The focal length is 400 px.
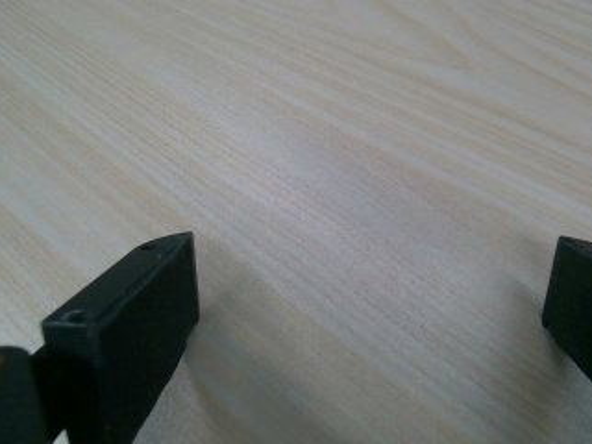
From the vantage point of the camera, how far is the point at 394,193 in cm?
11.6

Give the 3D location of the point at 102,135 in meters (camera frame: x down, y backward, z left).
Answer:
(-0.028, -0.134, 0.062)

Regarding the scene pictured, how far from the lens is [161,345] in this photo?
0.247 ft

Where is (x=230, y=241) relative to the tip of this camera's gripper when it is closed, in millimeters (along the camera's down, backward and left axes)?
(-3, -2, 36)

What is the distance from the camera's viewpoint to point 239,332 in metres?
0.10

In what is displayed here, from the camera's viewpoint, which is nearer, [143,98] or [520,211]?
[520,211]

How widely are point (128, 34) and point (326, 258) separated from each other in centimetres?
11.9

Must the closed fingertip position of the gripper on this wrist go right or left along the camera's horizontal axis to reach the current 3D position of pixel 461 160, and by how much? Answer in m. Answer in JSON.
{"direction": "right", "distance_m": 0.032}

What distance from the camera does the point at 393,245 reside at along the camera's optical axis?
0.11m

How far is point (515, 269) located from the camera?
0.10 metres

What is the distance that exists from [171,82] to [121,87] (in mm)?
17

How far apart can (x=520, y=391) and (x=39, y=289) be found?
123 millimetres

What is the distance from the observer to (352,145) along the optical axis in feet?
0.41

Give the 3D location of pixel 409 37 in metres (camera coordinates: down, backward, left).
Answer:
(-0.069, -0.146, -0.043)

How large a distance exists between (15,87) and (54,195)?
52 mm

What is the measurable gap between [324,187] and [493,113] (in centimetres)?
6.2

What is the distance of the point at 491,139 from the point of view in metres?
0.12

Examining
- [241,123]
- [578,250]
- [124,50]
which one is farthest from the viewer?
[124,50]

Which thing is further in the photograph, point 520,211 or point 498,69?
point 498,69

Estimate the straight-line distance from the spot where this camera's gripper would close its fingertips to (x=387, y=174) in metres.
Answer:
0.03

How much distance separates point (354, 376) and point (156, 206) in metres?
0.07

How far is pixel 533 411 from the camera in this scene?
0.09 m

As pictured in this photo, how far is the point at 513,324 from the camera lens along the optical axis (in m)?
0.10

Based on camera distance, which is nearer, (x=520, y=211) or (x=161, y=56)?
(x=520, y=211)

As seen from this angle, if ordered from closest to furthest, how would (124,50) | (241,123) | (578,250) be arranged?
(578,250) → (241,123) → (124,50)

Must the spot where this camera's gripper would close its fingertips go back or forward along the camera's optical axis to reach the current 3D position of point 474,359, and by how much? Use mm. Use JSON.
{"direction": "back", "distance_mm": 19}

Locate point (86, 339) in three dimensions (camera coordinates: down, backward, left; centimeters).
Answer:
(1.6, -5.6, 2.8)
